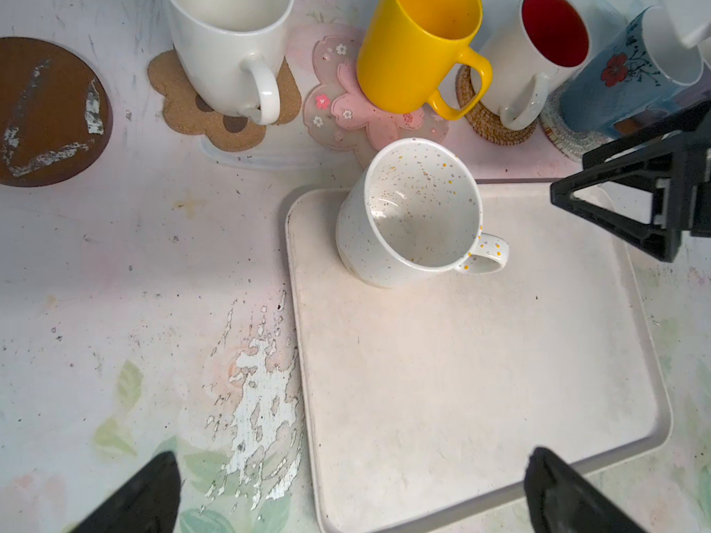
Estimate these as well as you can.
**The pink flower coaster located at (350,118) from the light blue cup located at (613,91), distance?**
267 mm

**Compare the depth of the light blue cup located at (613,91) and the paw coaster located at (186,102); which is closer to the camera?**
the paw coaster

**width of the red-inside cup located at (537,58)?**
75 mm

**Depth to the pale woven coaster located at (564,140), please.**
421 mm

**Camera distance of the bare brown round coaster located at (17,110)?**
255 mm

